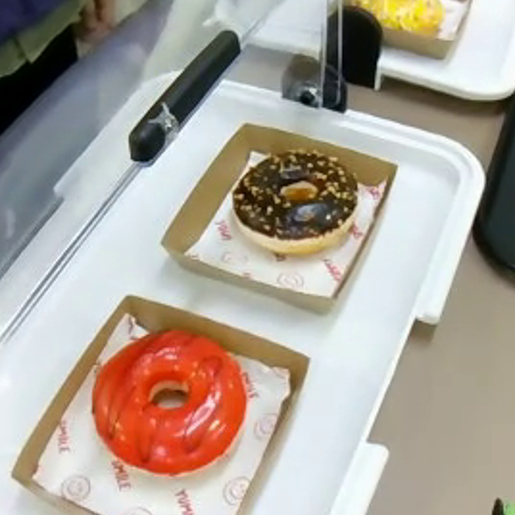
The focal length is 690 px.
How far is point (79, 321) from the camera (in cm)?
47.5
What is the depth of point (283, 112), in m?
0.57
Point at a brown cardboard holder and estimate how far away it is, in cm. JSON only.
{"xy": [227, 168], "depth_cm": 53.0}
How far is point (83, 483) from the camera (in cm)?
40.6
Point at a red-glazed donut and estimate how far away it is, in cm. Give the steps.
Location: (162, 441)
Edge pixels: (93, 403), (245, 403)
Span in the image = 245 - 93 = 152 px
Physical span: about 9.1 cm
Distance from the camera = focal length * physical span / span in the image = 690 * 9.1 / 152 = 41.3 cm
